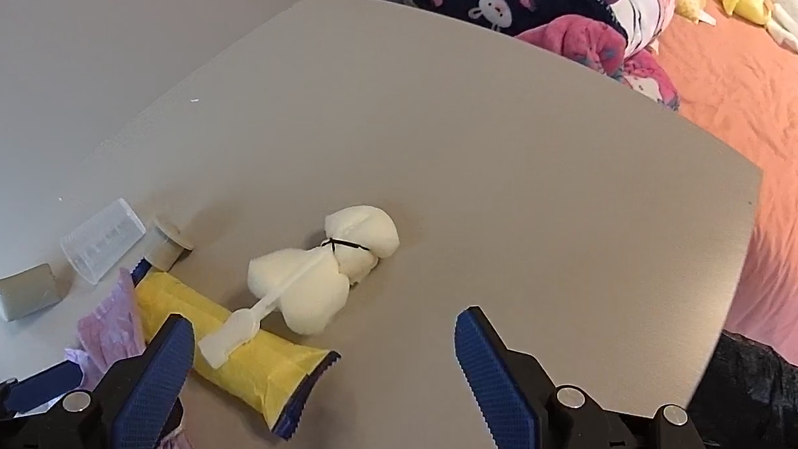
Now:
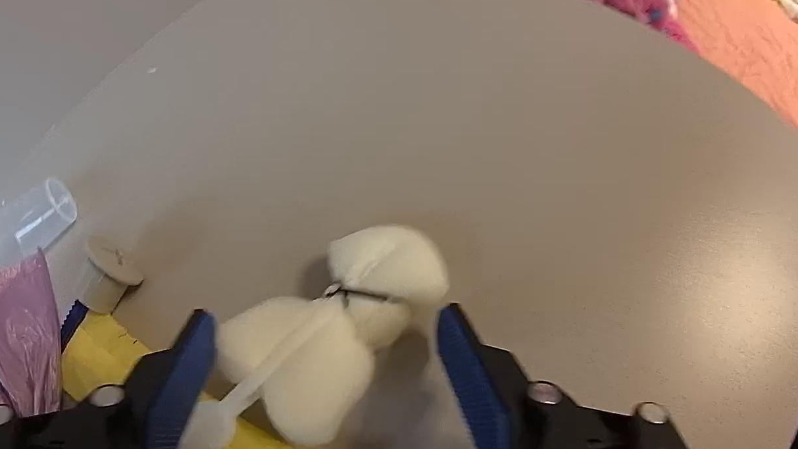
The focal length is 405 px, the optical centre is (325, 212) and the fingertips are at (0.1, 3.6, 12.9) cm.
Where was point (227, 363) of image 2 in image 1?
[255, 285]
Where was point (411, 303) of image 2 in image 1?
[375, 251]
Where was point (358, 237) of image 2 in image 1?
[343, 212]
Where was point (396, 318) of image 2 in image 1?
[365, 259]
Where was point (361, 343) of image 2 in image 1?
[342, 274]
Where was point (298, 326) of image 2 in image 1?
[303, 260]
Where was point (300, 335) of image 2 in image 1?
[304, 266]
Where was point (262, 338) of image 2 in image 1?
[281, 267]
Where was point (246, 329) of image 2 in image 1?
[271, 262]
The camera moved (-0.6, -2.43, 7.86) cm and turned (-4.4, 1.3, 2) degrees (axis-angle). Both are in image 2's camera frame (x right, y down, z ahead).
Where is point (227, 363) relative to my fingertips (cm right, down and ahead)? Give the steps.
Match in image 1: (255, 285)
Lens distortion: too large to triangulate
Depth ≈ 11.2 cm
Right of the camera ≈ -2.9 cm
Down from the camera ≈ 4.5 cm
Offset = (right, down, depth) - fingertips = (-2.9, 4.5, 11.2) - (0.1, 3.6, 12.9) = (-3.0, 0.9, -1.7) cm
Would closing now pinch that exact spot? maybe
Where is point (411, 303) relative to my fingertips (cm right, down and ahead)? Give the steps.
Match in image 1: (375, 251)
Lens distortion: small
Corrected for the turn = (375, 251) rotated by (4.4, -1.3, -2) degrees = (366, 218)
Shift in y = 218 - 303 = -85 px
Pixels from centre = 218 - 212 = 6 px
Depth = (focal length × move down - pixels from centre × move ahead) / shift = (405 × (-2.43) - 6 × 7.86) / (-85) = (-984.15 - 47.16) / (-85) = -1031.31 / (-85) = 12.1 cm
Right of the camera ≈ 2.7 cm
Down from the camera ≈ 2.8 cm
Offset = (right, down, depth) - fingertips = (2.7, 2.8, 12.1) - (0.1, 3.6, 12.9) = (2.6, -0.8, -0.8) cm
Would closing now pinch that exact spot? maybe
